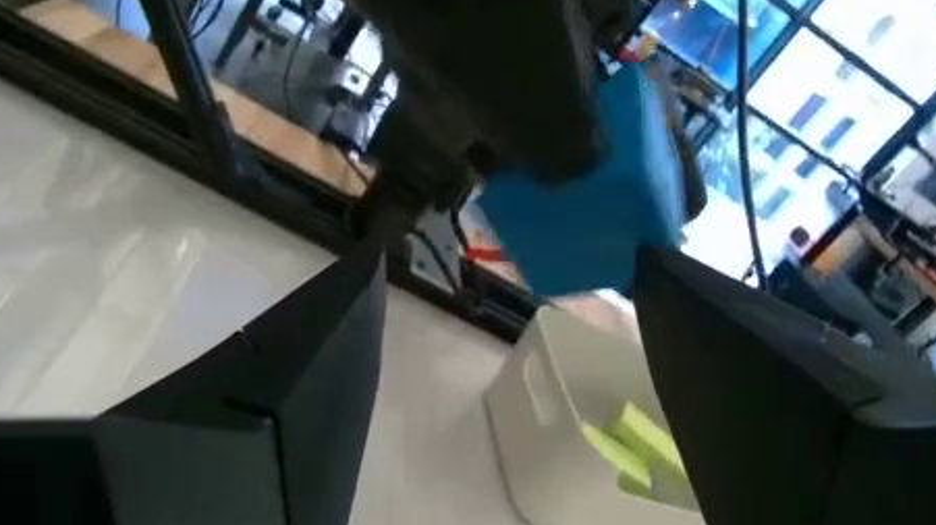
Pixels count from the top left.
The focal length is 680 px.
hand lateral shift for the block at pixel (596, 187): 0.010 m right
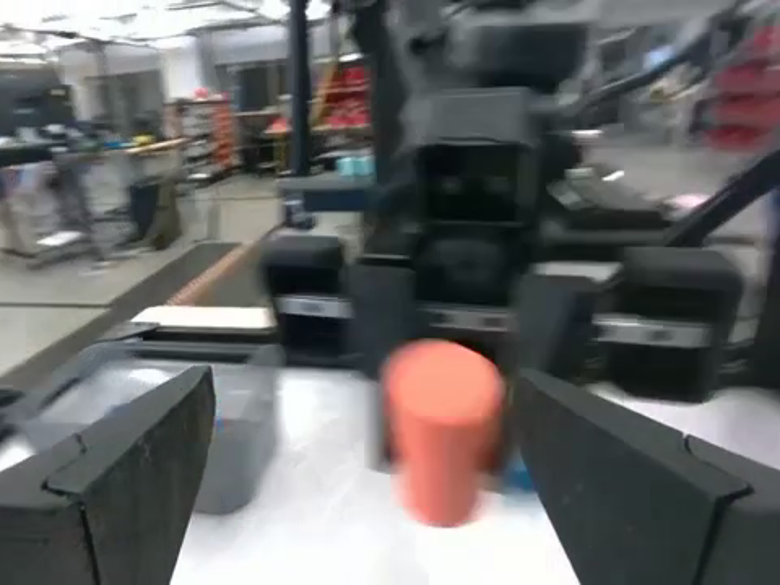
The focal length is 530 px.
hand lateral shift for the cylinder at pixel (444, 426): 0.023 m right
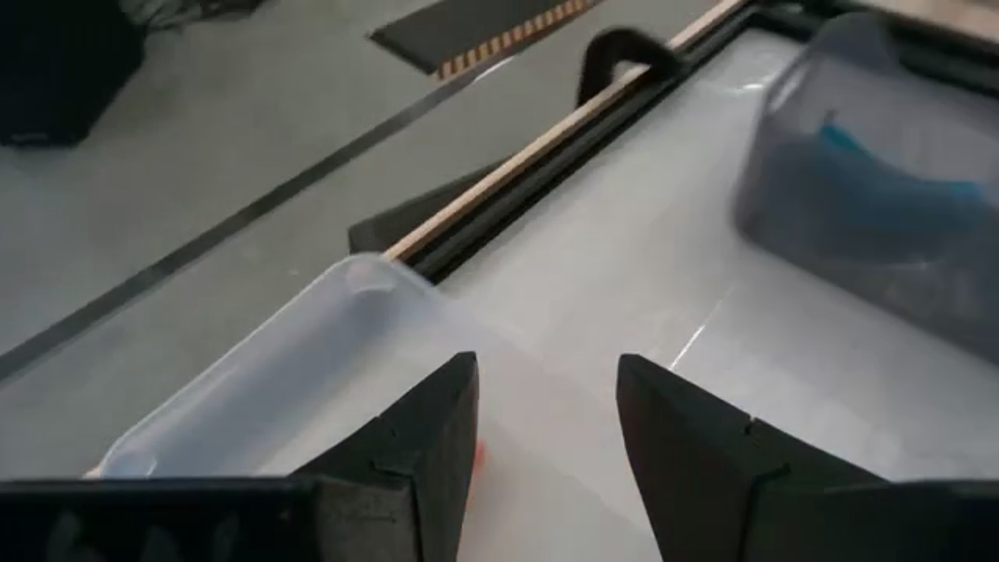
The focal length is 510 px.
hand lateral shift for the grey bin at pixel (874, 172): 0.161 m right
